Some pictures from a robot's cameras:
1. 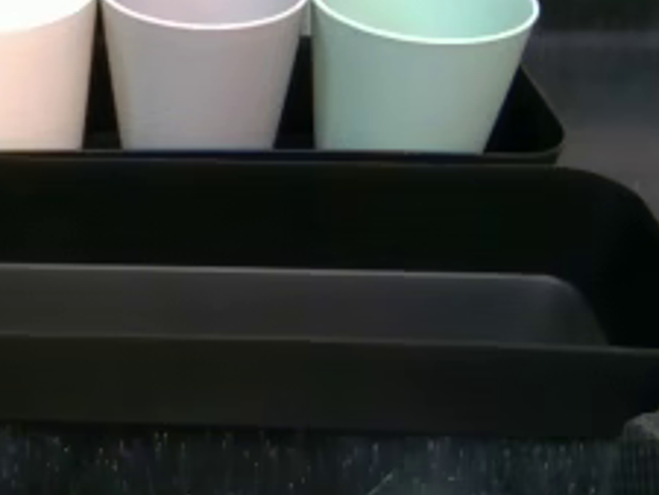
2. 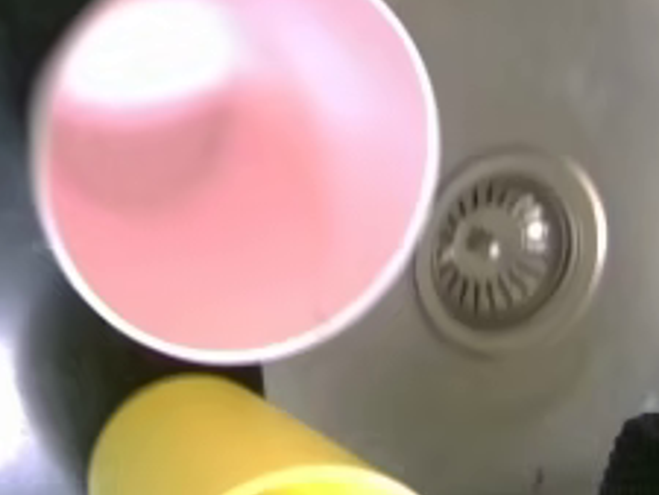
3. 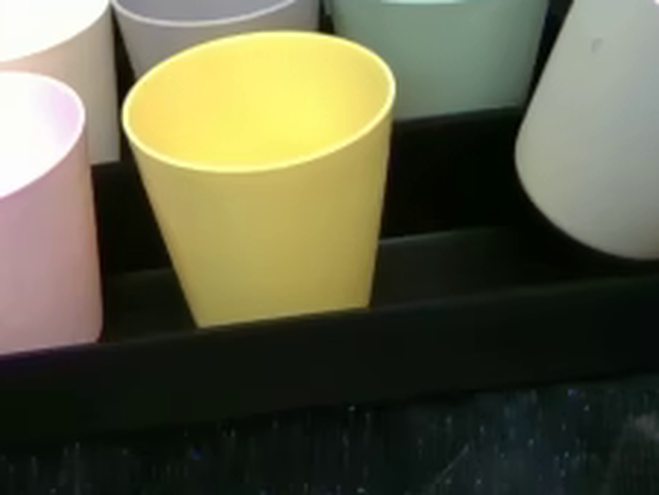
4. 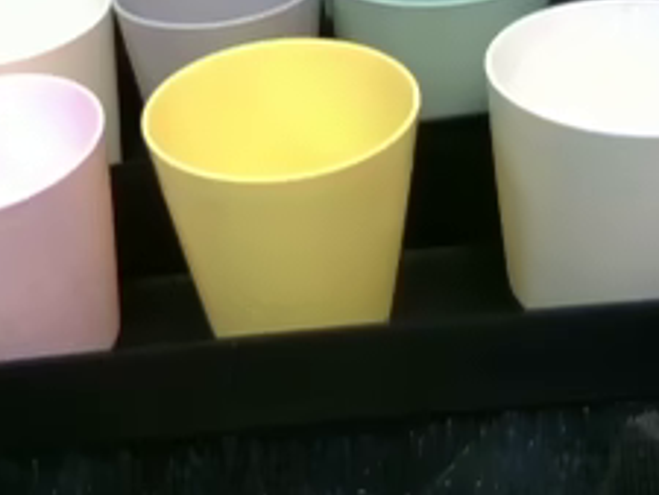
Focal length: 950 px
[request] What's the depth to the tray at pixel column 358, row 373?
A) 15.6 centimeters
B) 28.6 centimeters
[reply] B
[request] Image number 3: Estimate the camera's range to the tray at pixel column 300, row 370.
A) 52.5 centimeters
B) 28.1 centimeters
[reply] B
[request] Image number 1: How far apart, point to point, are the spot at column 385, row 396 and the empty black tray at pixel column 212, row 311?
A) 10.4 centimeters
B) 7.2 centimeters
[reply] B
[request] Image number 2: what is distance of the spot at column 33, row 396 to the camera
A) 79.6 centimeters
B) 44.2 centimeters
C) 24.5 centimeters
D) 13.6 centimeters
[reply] C
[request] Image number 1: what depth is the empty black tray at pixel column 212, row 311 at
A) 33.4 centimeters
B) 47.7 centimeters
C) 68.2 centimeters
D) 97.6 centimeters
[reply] A
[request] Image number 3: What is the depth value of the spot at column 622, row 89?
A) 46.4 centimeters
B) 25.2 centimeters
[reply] B
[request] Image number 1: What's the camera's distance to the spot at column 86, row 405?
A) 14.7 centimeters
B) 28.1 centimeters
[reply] B
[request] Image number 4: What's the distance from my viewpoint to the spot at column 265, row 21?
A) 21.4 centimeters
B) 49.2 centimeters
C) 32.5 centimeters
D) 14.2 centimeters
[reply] C
